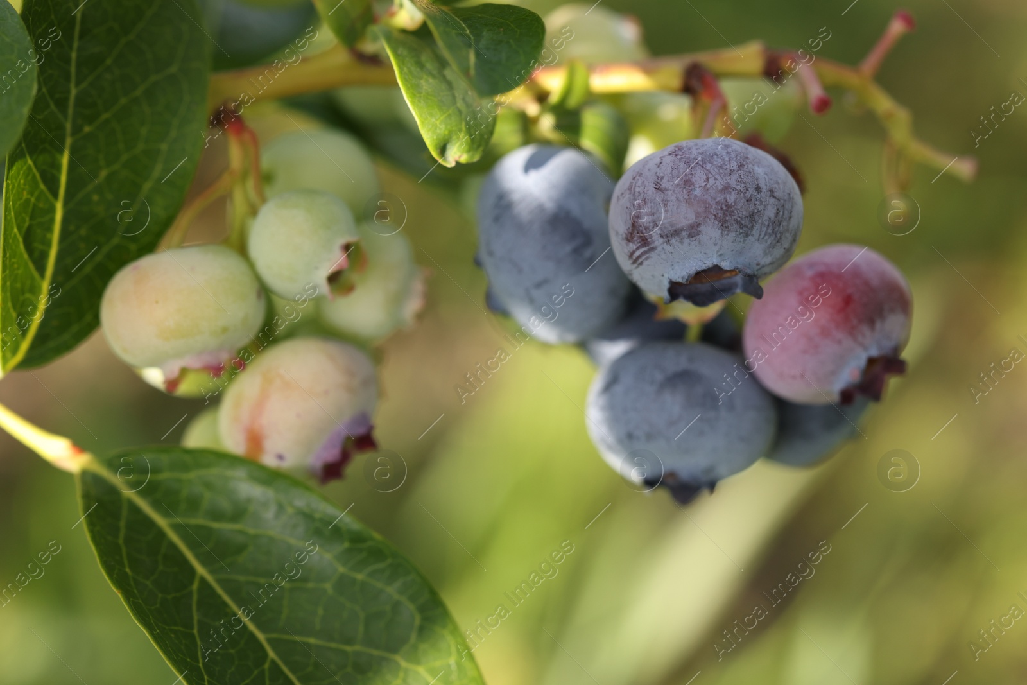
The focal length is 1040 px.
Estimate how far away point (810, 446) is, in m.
0.09
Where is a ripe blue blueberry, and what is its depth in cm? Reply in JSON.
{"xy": [549, 243], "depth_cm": 8.3}
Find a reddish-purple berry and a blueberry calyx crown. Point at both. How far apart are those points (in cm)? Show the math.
Reddish-purple berry: at (705, 221), depth ≈ 6.7 cm
Blueberry calyx crown: at (714, 287), depth ≈ 7.1 cm
Difference in the image plane ≈ 0.4 cm
Depth difference = 7.1 - 6.7 = 0.4 cm
Total distance = √(difference in the image plane² + depth difference²) = √(0.4² + 0.4²) = 0.6 cm
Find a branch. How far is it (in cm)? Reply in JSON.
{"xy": [613, 78], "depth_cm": 8.7}
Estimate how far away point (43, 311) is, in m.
0.08
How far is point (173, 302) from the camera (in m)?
0.08
